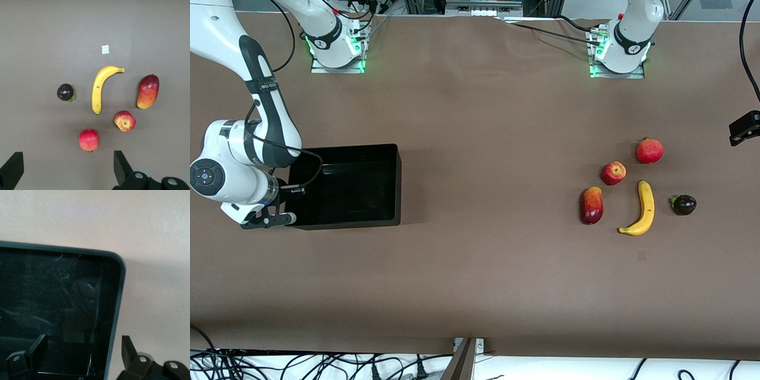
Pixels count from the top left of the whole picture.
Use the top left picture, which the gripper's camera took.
To line up with the dark purple fruit located at <65, 91>, the gripper must shift left.
Getting the TCP in line with the curved yellow banana located at <99, 87> takes 0.082 m right and 0.061 m up.
The gap from the gripper tips to the red-yellow mango located at <148, 91> is around 0.419 m.
To be in line with the small red-and-yellow apple located at <124, 120>, the fingertips should slide 0.166 m right.
